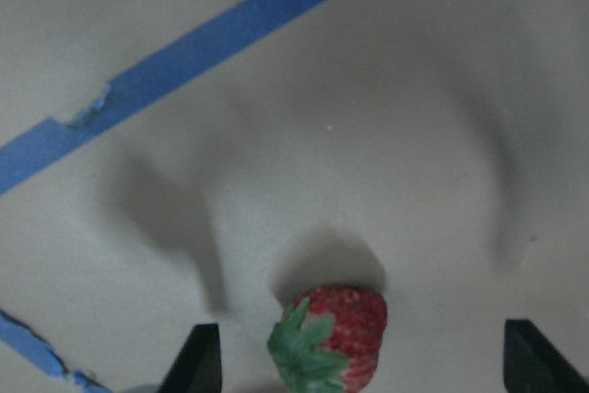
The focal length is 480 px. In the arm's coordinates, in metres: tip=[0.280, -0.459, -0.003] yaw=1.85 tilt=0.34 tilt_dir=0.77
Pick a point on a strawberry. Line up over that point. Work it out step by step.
Strawberry: at (324, 344)
Going straight down, the gripper lands at: (359, 333)
Gap right in the image ≈ -0.015 m
Gap up in the image ≈ 0.020 m, after correcting for the viewing angle (in raw pixels, the point is below the landing spot)
Image right, in the arm's axes = (cos(yaw), sin(yaw)) = (cos(1.85), sin(1.85)) = (-0.276, 0.961)
Image up, in the arm's axes = (-sin(yaw), cos(yaw)) = (-0.961, -0.276)
Move = gap right × image right + gap up × image up = -0.015 × (-0.276, 0.961) + 0.020 × (-0.961, -0.276) = (-0.015, -0.020) m
Target = tip + move = (0.280, -0.459) + (-0.015, -0.020) = (0.265, -0.479) m
Length of the move = √((-0.015)² + (-0.020)²) = 0.025 m
Lined up before moving (within 0.02 m)? 0.025 ≥ 0.02, so no
